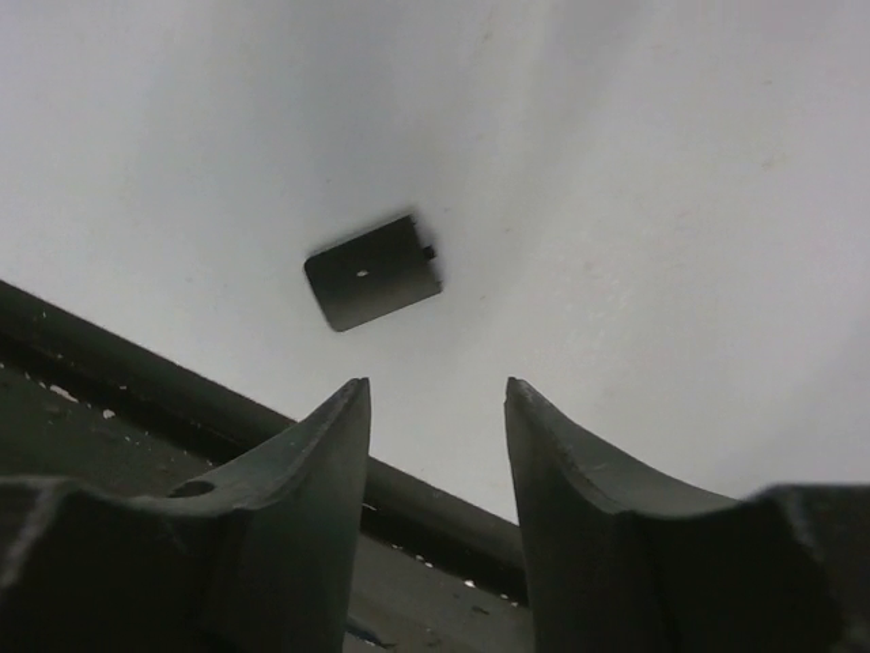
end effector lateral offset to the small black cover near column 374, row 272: 1.2in left
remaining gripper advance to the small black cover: 3.7in
